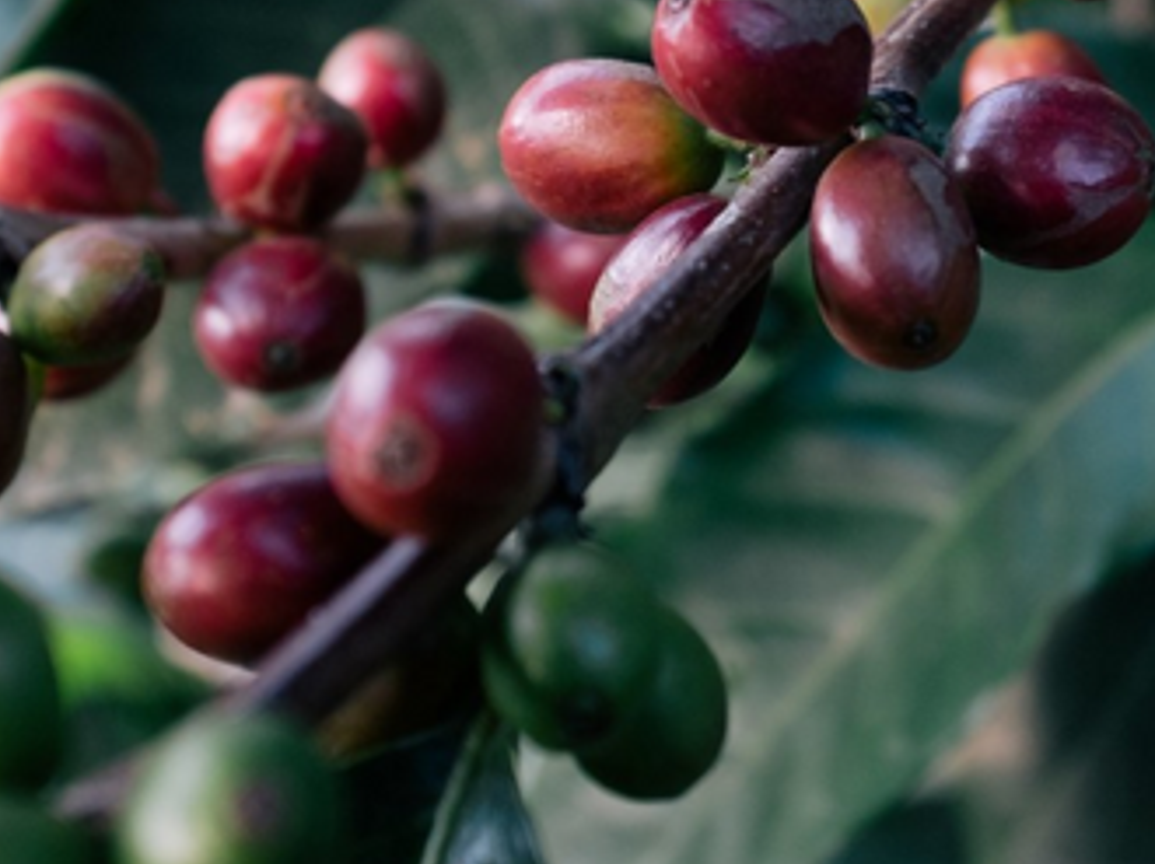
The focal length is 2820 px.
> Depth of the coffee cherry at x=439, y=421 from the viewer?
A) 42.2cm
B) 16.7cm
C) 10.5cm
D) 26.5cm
B
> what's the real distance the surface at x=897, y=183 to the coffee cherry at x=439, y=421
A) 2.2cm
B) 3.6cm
B
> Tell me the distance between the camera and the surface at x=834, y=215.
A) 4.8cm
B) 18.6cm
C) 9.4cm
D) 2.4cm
B
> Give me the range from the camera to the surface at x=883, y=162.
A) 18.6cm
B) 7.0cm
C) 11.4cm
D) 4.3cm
A
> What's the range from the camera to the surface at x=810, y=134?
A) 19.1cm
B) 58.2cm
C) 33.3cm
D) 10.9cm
A
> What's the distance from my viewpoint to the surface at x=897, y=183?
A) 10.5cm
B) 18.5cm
B
